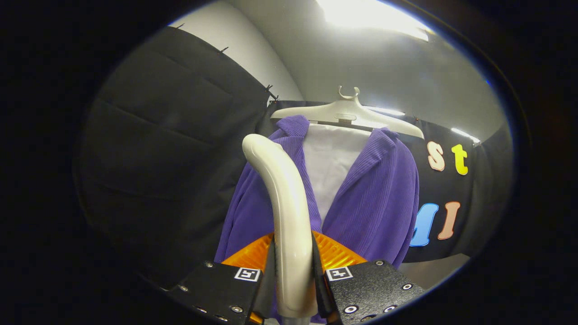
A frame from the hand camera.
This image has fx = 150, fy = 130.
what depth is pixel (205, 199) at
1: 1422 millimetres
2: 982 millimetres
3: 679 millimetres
3
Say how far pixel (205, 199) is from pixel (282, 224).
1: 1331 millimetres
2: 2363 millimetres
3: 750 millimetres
3
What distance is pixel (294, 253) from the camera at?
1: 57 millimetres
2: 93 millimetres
2
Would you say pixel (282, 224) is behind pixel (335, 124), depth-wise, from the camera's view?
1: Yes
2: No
2
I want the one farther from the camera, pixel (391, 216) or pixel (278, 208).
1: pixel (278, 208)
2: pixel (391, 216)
2
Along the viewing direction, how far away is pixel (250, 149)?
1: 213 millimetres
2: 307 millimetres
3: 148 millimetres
3
